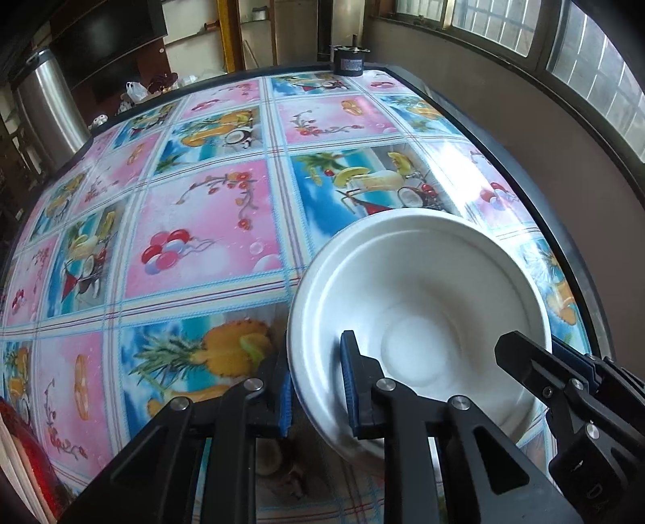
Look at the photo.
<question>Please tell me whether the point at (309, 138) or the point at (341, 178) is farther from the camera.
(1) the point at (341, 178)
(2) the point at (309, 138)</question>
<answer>(2)</answer>
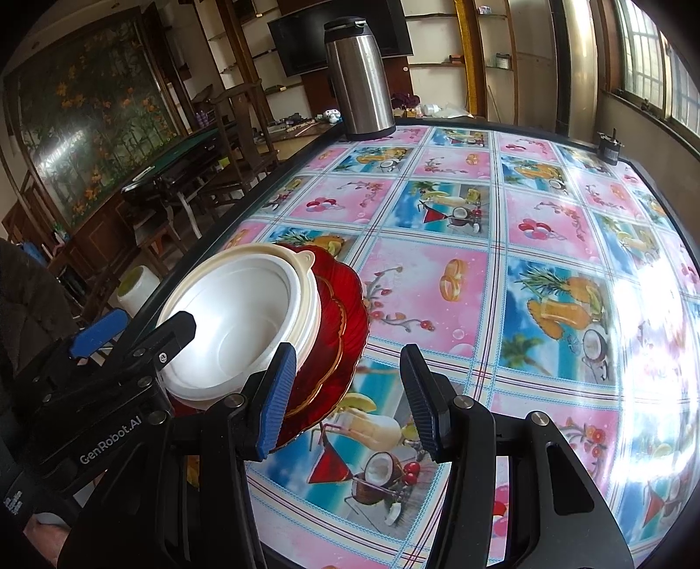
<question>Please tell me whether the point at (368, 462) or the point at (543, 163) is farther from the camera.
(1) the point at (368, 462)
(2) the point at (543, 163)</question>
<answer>(2)</answer>
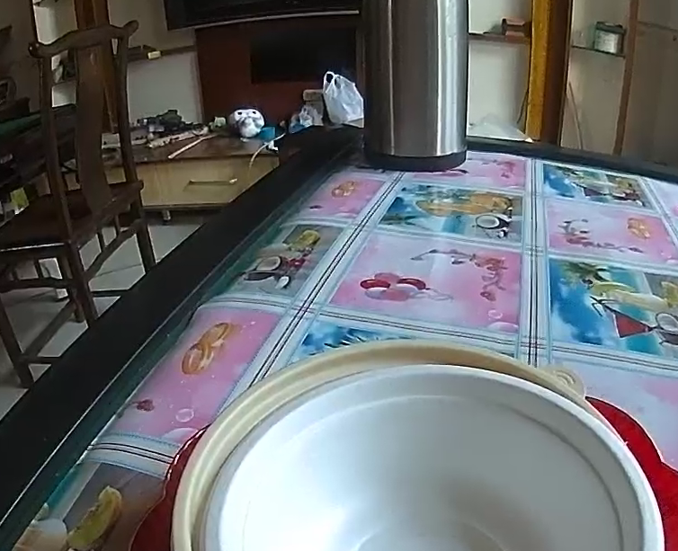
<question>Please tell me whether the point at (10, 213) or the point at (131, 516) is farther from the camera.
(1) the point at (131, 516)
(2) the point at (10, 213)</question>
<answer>(2)</answer>
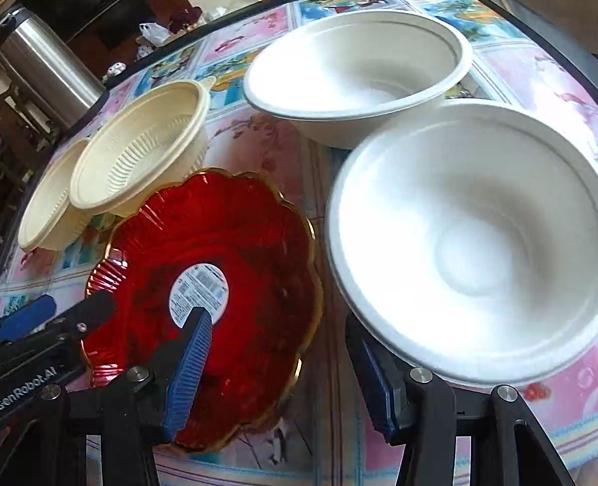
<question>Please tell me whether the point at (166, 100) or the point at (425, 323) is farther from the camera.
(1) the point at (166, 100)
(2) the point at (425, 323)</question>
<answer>(1)</answer>
